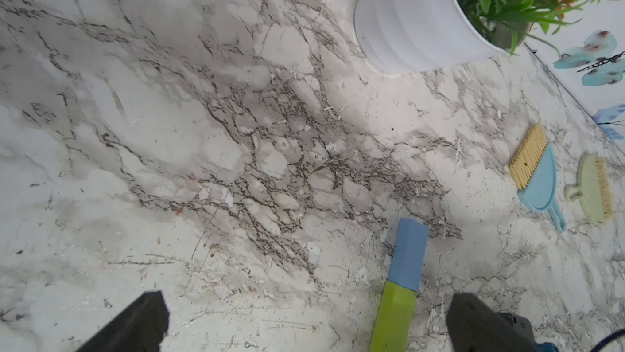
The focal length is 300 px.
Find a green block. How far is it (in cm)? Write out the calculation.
Location: (388, 346)
Endpoints: (376, 318), (409, 326)
Span in pixels = √((409 − 376)² + (326 − 318)²) = 34 px
True span ≈ 3.2 cm
Distance from the camera = focal length × true span / span in pixels = 300 × 3.2 / 34 = 28.2 cm
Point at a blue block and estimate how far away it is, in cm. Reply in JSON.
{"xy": [412, 238], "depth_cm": 29.7}
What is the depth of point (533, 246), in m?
0.429
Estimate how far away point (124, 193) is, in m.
0.196
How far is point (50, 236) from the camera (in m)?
0.175
